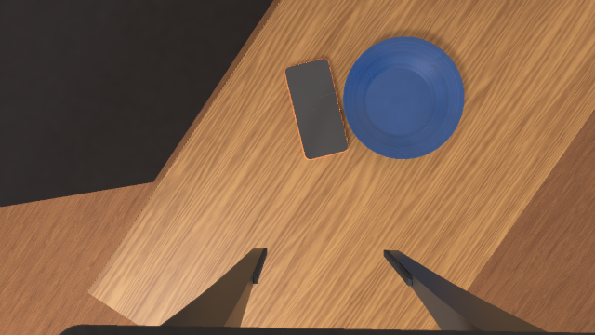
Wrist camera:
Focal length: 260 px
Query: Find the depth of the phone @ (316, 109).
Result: 16.6 inches
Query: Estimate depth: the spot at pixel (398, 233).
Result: 17.2 inches
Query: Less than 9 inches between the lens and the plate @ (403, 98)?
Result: no
